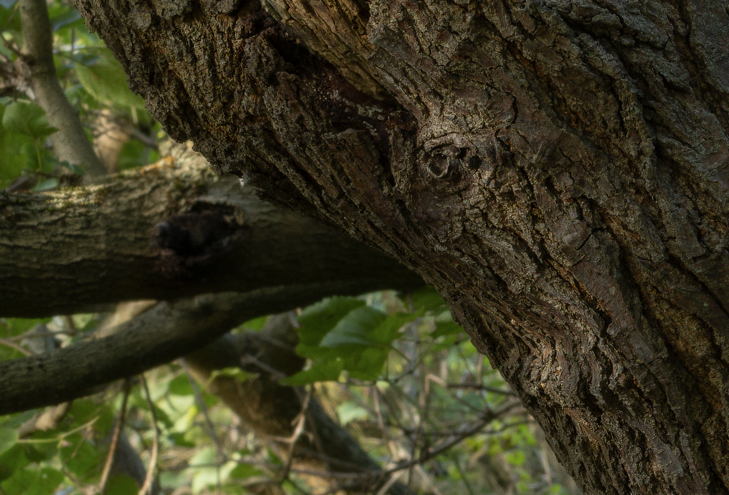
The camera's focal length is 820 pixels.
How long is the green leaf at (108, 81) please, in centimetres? 9.5
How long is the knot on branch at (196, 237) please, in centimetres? 9.1
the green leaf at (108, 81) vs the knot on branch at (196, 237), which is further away green leaf
